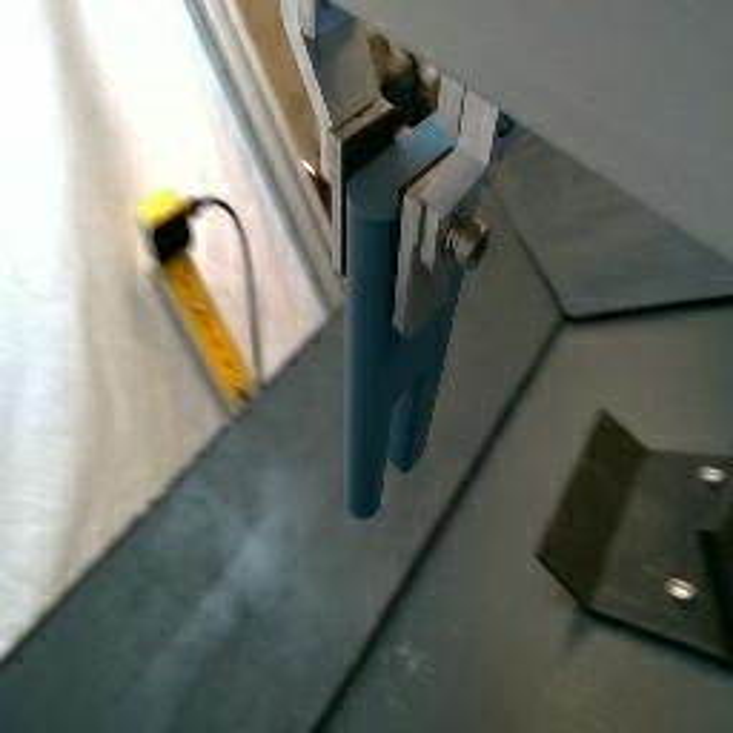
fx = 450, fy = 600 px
### Please report the distance between the lens and the point at [30, 293].
42.6 cm.

### The point at [279, 579] or the point at [554, 101]: which one is farther away from the camera?
The point at [279, 579].

### Tell me if the point at [456, 697] is farther away than the point at [30, 370]. Write 1 for yes and 0 for no.
0

### How far does the camera sit from the point at [247, 313]?
56.3 cm.

### distance from camera to the point at [78, 642]?
34.7 cm.

